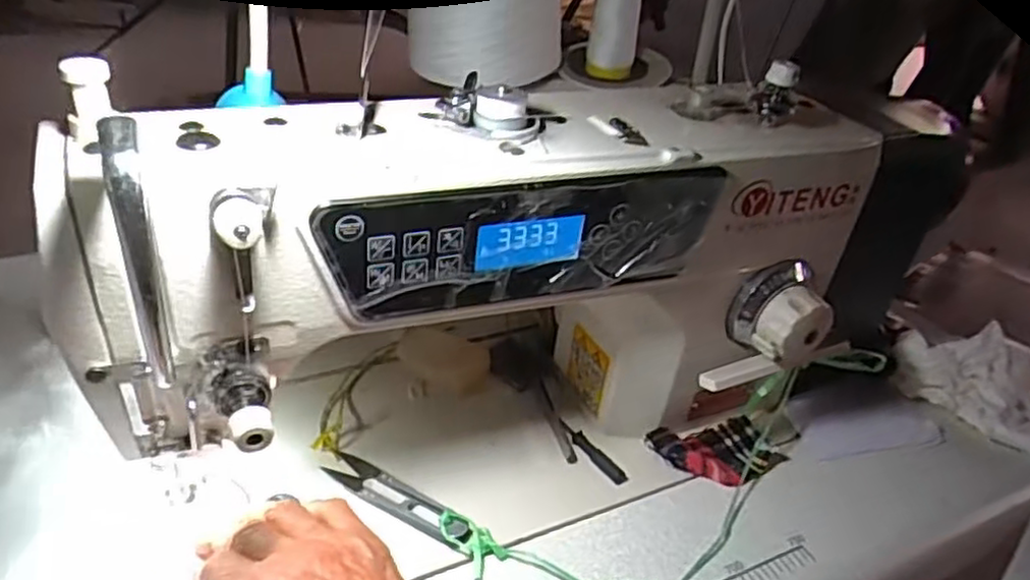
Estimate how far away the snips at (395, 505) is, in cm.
42.2
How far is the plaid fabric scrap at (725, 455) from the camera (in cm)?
47.8
